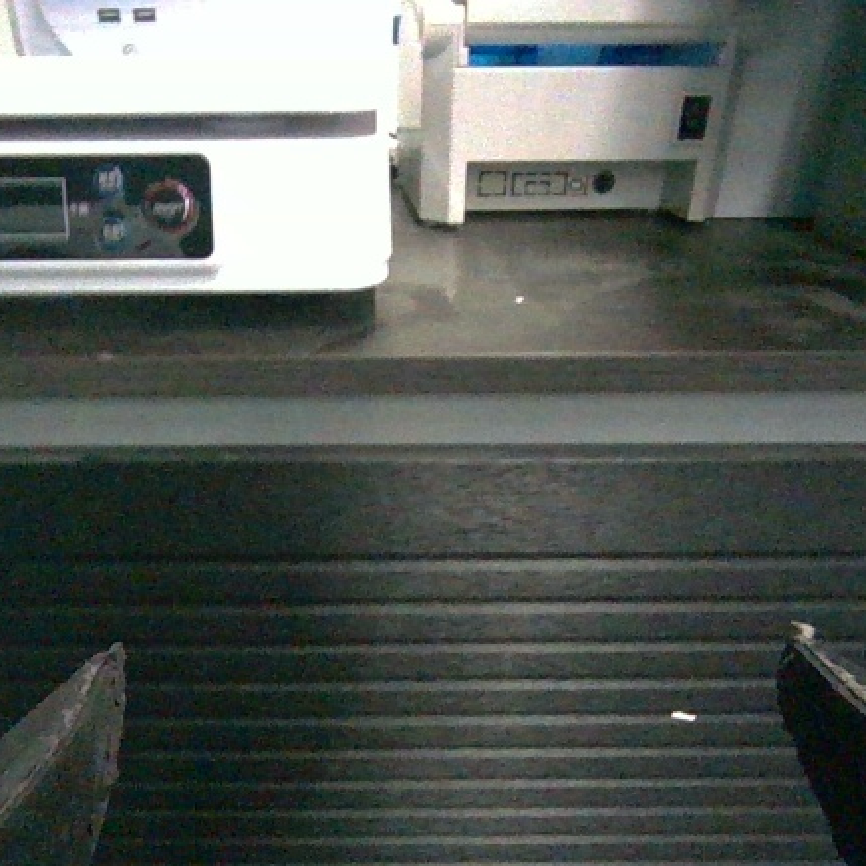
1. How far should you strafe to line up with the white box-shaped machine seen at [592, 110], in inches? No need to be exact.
In the left-right direction, the white box-shaped machine seen at [592, 110] is displaced from the claw by 4 inches right.
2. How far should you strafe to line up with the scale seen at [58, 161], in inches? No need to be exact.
In the left-right direction, the scale seen at [58, 161] is displaced from the claw by 5 inches left.
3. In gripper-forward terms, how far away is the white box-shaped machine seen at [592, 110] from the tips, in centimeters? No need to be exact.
The white box-shaped machine seen at [592, 110] lies ahead of the gripper tips, along the gripper axis, by 41 centimeters.
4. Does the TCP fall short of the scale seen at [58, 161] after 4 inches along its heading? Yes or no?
Yes
